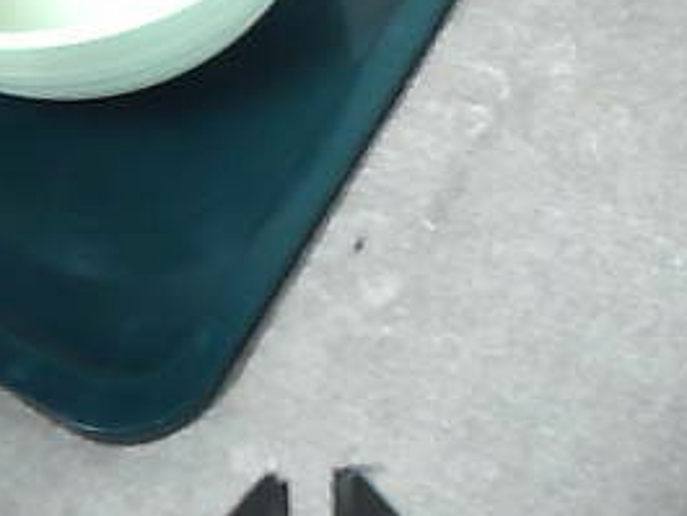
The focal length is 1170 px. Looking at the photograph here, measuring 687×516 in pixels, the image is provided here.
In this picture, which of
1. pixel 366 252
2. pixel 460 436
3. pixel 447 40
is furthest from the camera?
pixel 447 40

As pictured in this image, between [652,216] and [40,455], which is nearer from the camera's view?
[40,455]

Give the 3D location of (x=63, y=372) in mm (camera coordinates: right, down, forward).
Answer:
(-64, 26, 268)

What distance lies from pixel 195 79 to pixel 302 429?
0.10 meters

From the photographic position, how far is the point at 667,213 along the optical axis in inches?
11.34

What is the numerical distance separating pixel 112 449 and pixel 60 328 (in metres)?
0.03

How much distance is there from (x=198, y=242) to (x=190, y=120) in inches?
1.41

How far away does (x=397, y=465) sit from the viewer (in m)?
0.26

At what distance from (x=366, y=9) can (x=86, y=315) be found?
11.1 centimetres

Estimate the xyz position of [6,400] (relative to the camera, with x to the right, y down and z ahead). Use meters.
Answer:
(-0.079, 0.033, 0.274)

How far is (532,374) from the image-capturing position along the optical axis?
272 mm

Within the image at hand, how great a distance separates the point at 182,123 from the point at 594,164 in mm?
105

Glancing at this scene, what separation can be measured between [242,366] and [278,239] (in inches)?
1.25

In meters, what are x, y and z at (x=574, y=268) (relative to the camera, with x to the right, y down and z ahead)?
(0.055, 0.002, 0.283)

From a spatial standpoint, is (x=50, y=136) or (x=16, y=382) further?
(x=50, y=136)

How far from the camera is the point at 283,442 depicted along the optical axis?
267mm

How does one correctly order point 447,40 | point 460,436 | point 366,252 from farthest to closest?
1. point 447,40
2. point 366,252
3. point 460,436

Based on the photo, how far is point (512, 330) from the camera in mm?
277

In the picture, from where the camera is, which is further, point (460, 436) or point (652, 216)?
point (652, 216)

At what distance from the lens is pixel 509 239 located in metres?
0.29

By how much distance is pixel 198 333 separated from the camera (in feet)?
0.89

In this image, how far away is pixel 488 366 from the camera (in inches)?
10.75

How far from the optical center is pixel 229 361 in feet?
0.89
